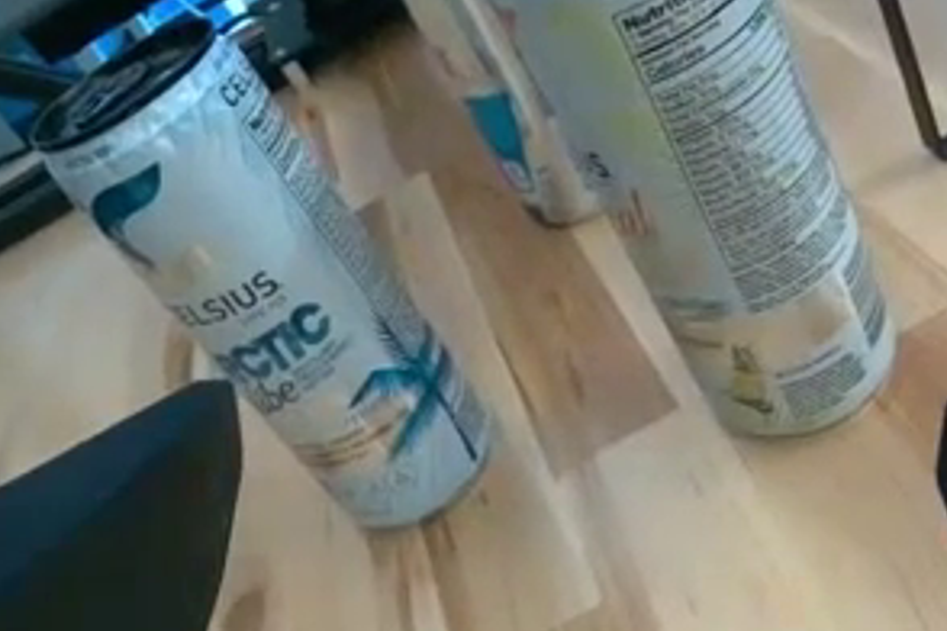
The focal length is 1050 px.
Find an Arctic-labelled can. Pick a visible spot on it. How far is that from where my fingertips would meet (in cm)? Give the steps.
Where the fingertips would meet: pixel (616, 437), depth ~ 10.9 cm
Arctic-labelled can: pixel (272, 288), depth ~ 26.9 cm
Ahead = object depth - fingertip depth = 26.9 - 10.9 = 16.0 cm
Right of the fingertips ~ -7.3 cm
Down from the fingertips ~ -1.1 cm
Distance = sqrt(ahead**2 + right**2 + down**2) = sqrt(16.0**2 + (-7.3)**2 + (-1.1)**2) = 17.6 cm
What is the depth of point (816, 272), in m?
0.256
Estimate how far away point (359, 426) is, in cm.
29.8
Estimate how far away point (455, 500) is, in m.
0.329
